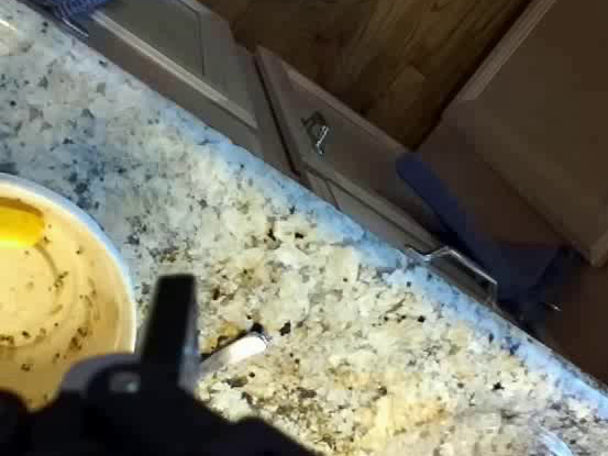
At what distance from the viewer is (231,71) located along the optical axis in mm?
1077

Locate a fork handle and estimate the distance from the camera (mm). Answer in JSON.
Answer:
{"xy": [234, 354], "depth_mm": 604}

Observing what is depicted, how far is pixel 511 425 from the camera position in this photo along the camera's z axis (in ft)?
2.200

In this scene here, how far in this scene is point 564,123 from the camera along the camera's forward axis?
1.140 metres

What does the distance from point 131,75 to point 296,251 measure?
168 mm

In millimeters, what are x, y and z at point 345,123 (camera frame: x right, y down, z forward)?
(67, -171, 1328)

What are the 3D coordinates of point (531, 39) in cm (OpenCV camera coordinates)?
(38.4, -32.1, 139.2)

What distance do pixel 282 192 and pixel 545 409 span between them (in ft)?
0.968

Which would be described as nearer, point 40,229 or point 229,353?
point 40,229

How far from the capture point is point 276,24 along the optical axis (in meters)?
1.445

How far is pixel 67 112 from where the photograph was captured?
1.702 feet

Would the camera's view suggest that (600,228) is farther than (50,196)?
Yes

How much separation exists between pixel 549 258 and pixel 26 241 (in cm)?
62.8

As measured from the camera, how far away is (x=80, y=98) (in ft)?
1.693

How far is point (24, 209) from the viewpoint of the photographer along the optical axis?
0.526m

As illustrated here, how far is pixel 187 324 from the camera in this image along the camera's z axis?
0.135 metres

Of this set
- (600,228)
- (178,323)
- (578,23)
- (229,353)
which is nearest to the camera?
(178,323)

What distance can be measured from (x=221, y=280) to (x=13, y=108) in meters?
0.185
